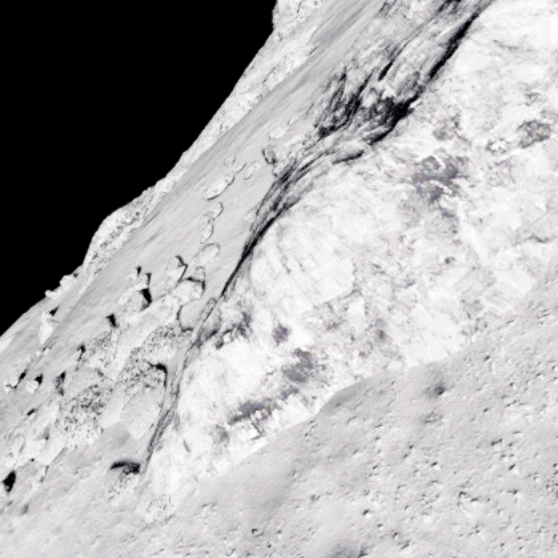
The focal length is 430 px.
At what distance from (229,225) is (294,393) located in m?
6.59

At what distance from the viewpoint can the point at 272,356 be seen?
665 centimetres

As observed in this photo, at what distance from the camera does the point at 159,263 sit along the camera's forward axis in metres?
13.7

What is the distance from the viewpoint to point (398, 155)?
21.1 feet

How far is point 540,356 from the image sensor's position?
17.5 feet

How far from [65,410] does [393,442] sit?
8222 millimetres

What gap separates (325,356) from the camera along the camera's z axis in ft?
21.4

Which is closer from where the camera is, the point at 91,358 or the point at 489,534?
the point at 489,534

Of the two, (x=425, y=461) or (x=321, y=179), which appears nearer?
(x=425, y=461)

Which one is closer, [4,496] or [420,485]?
[420,485]

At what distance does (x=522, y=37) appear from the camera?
5.85 m

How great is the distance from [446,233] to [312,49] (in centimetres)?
1555

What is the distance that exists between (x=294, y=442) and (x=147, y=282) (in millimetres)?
8263

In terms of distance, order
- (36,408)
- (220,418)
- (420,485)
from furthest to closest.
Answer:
(36,408) → (220,418) → (420,485)

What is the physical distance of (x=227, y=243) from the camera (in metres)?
11.5

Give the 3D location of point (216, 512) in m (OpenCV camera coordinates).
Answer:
(-0.96, 3.38, 6.32)

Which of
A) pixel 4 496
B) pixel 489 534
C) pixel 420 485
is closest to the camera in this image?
pixel 489 534

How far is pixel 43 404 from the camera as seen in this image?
11717 mm

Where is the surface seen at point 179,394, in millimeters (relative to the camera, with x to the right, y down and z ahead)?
(-1791, 2011, 7385)

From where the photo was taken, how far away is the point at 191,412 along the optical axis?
22.9 ft

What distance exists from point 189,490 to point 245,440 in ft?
4.29

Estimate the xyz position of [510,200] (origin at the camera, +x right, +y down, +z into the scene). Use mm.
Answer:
(2966, -1052, 6014)

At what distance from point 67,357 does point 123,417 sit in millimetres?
6432
